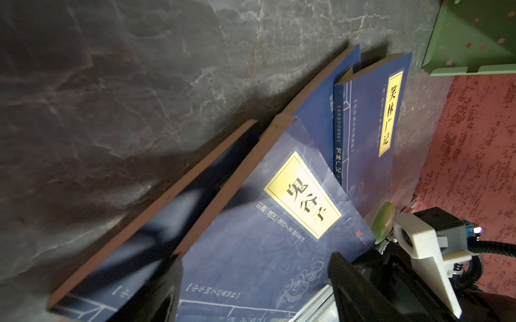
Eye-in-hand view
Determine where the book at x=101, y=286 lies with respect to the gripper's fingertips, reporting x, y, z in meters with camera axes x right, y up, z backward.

(-0.074, -0.006, 0.009)

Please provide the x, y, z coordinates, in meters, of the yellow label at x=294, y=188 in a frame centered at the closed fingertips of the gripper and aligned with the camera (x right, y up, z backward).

(0.026, 0.032, -0.029)

